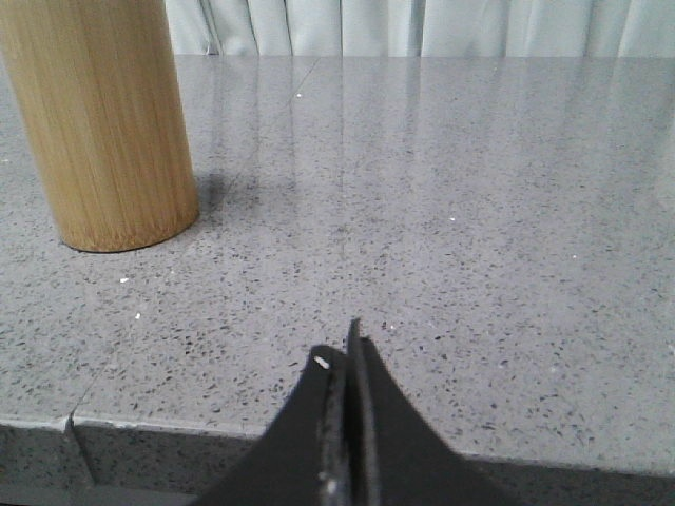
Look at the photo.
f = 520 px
How far would the fingers have to move in a straight line to touch the yellow-brown bamboo cylinder located at <90, 62>? Answer in a sentence.
Answer: From the end effector fingertips to the yellow-brown bamboo cylinder located at <90, 62> it is 20.0 cm.
